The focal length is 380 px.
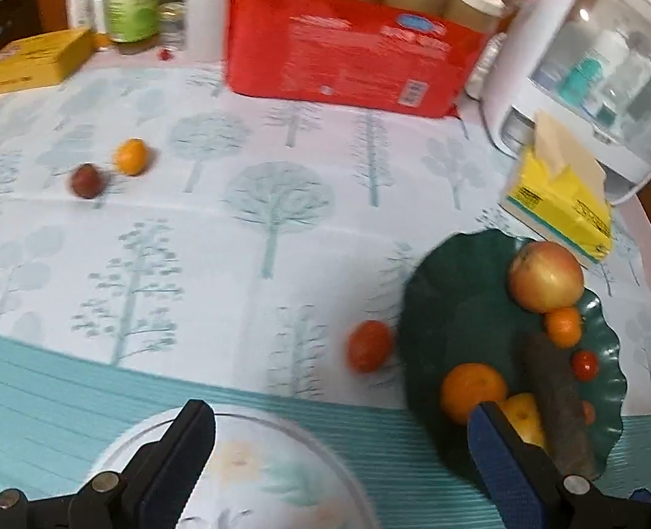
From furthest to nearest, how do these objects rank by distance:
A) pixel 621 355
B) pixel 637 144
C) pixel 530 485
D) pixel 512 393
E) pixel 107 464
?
pixel 637 144 → pixel 621 355 → pixel 512 393 → pixel 107 464 → pixel 530 485

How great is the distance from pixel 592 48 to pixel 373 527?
23.57 inches

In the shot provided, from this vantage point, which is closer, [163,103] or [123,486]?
[123,486]

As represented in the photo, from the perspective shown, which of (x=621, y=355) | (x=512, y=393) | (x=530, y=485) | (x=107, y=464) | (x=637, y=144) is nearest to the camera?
(x=530, y=485)

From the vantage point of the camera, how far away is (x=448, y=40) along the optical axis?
33.8 centimetres

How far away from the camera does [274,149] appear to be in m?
0.368

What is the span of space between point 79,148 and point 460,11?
1.390ft

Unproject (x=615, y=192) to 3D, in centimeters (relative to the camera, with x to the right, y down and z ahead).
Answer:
(42.5, -12.0, 43.4)

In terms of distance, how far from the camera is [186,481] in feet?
0.272

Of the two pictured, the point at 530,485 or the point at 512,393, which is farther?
the point at 512,393

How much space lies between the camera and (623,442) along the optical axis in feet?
0.848

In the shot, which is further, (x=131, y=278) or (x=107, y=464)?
(x=131, y=278)

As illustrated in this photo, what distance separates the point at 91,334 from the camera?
0.237 metres

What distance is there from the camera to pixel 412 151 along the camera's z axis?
1.341ft

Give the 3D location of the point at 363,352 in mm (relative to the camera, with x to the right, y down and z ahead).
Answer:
(25, 58, 243)

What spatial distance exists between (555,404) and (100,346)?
0.312 metres

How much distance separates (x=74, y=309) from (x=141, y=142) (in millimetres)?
163

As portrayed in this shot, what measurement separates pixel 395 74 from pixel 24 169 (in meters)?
0.424

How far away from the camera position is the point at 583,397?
0.888 feet

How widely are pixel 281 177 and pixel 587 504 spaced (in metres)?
0.337

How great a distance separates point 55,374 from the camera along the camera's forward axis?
21.5 centimetres

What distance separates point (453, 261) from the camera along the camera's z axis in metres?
0.306

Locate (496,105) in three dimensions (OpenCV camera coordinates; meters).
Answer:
(0.213, -0.208, 0.417)
